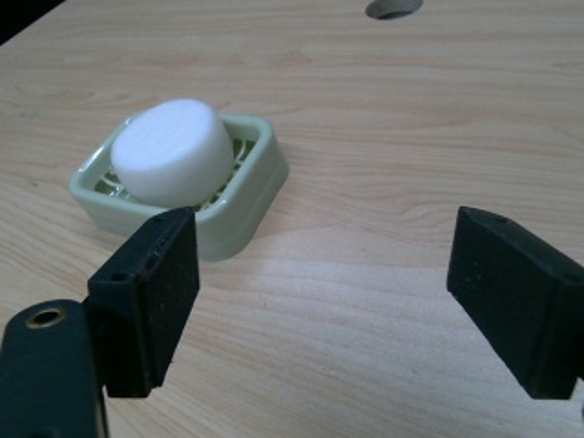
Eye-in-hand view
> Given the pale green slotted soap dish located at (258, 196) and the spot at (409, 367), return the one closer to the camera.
the spot at (409, 367)
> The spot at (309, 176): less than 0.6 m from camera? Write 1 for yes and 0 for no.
1
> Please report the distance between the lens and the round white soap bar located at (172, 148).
0.207 m
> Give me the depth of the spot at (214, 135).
0.213 m
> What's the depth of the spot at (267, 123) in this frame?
0.232 m
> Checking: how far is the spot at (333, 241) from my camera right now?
0.209 m
